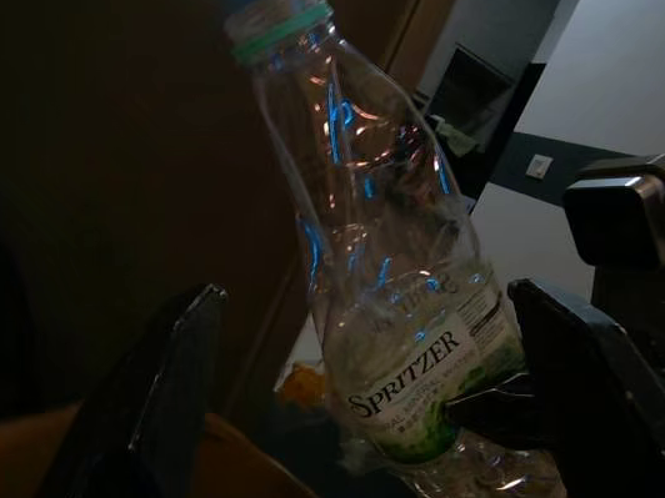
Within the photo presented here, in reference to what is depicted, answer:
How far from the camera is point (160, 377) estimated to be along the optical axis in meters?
0.075

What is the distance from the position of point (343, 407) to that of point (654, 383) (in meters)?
0.101

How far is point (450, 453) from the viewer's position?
0.165m

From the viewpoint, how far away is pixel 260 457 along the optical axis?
52.8 cm

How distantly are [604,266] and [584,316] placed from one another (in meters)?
0.166

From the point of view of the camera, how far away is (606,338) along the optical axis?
80 millimetres

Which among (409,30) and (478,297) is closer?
(478,297)

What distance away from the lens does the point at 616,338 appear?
0.263 feet

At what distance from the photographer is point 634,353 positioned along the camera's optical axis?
78mm

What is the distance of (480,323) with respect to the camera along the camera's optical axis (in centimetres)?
16.0

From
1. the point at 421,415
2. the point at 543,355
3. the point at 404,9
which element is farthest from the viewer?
the point at 404,9

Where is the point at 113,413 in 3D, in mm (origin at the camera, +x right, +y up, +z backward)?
(-30, -23, -70)

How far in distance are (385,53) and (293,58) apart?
0.616 m

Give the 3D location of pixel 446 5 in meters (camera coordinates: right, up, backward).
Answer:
(0.161, 0.344, -0.705)

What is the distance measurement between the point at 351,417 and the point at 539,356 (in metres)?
0.078

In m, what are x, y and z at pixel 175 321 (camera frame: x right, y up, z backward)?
(-0.026, -0.012, -0.086)

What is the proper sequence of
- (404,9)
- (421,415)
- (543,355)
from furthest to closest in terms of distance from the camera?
(404,9)
(421,415)
(543,355)

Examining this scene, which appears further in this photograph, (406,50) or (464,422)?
(406,50)

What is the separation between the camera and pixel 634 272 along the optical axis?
225 mm

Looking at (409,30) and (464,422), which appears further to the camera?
(409,30)

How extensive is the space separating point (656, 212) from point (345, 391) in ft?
0.480

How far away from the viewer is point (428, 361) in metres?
0.157

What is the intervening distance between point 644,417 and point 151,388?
6.7cm
